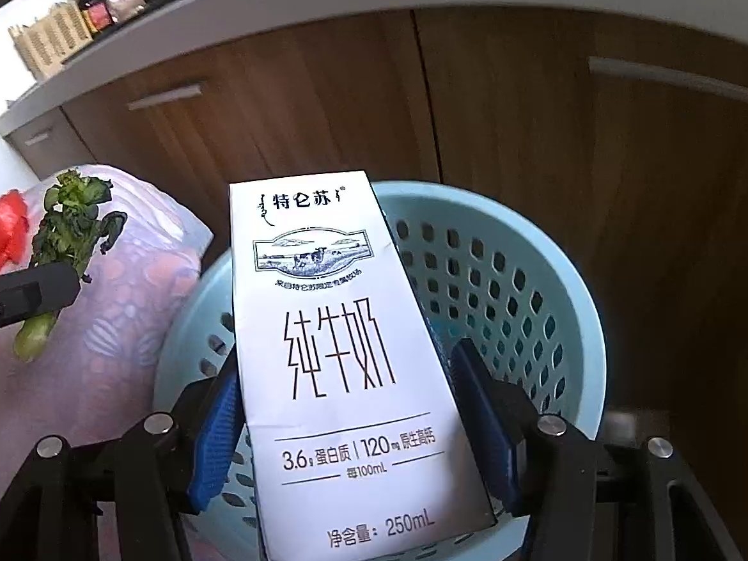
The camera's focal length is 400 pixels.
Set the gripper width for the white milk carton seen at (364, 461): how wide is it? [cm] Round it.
approximately 5 centimeters
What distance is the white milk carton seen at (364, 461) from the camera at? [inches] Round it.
approximately 3 inches
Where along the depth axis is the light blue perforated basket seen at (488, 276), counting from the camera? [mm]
approximately 283 millimeters
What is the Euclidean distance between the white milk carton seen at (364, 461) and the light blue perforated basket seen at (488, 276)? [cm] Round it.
approximately 22 centimeters
